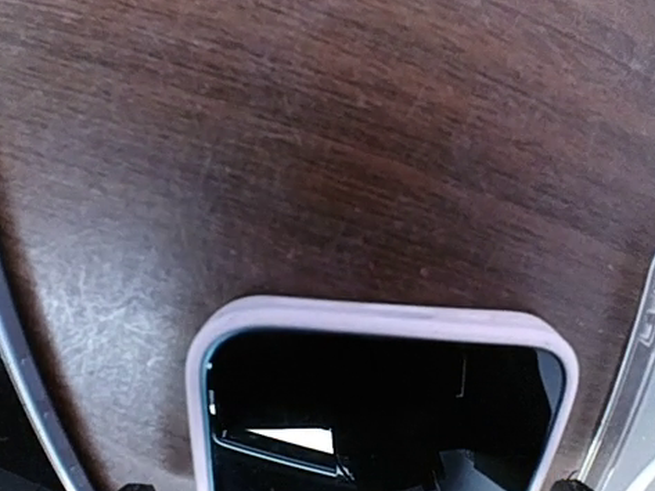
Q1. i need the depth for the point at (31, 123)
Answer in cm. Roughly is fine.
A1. 8cm

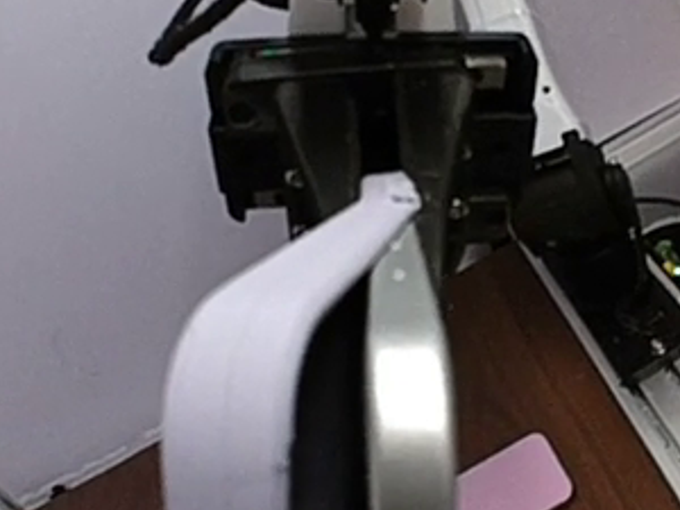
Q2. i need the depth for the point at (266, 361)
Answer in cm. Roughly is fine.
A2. 7cm

